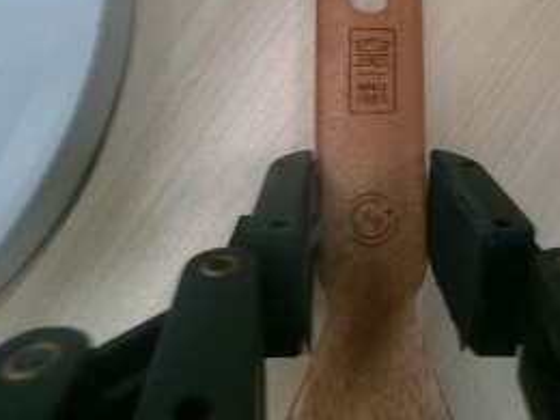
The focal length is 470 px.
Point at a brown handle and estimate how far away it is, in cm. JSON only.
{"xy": [369, 378], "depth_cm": 8.5}
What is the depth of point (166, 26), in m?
0.117
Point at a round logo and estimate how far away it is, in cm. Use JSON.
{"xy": [373, 216], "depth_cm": 9.1}
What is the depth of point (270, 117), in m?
0.115
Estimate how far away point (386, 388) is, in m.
0.084
